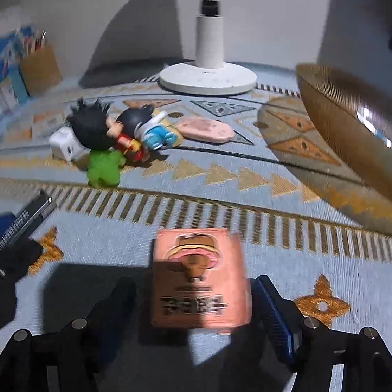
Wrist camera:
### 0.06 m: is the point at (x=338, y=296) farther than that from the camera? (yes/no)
yes

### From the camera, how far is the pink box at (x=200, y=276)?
I'd say 0.100 m.

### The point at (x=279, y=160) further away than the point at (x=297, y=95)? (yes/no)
no

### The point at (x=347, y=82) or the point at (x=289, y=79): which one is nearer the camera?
That's the point at (x=347, y=82).

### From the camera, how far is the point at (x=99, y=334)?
Maybe 0.060 m.

